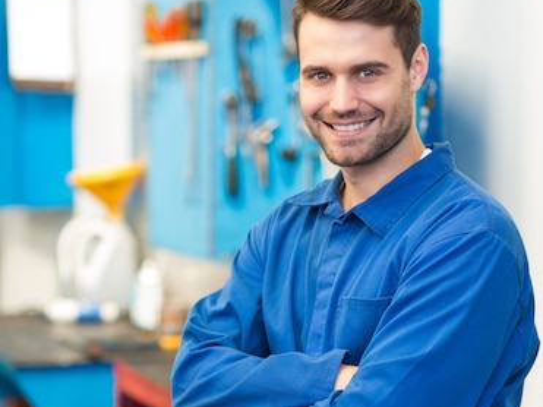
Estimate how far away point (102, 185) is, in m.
4.699
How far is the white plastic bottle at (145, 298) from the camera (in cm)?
440.6
